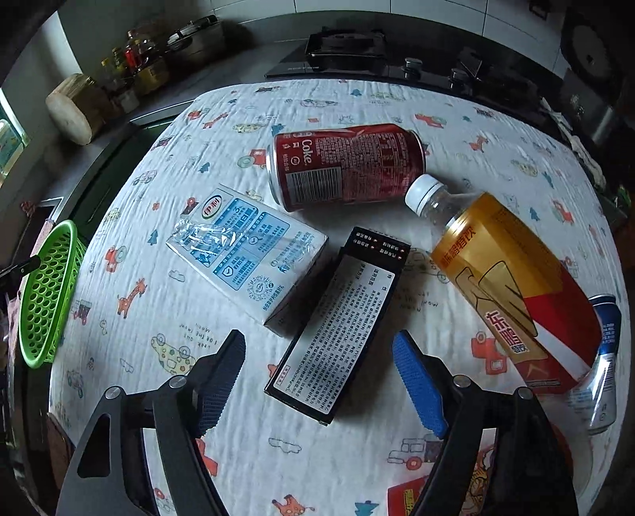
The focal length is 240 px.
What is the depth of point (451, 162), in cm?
21.8
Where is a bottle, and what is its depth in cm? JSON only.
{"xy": [512, 286], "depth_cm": 10.2}
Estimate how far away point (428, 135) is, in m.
0.241
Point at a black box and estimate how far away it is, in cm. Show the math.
Pixel: (337, 337)
Edge pixels: (314, 309), (372, 338)
Size in the image = sqrt((372 - 314)**2 + (338 - 309)**2) = 65 px
Actual size ~ 3.9 cm
Distance from the camera = focal length * actual size / size in the image = 240 * 3.9 / 65 = 14.4 cm
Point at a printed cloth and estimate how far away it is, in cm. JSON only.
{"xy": [397, 99], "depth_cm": 28.5}
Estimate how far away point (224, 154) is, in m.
0.257
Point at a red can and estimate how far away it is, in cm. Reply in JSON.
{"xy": [345, 165], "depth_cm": 15.0}
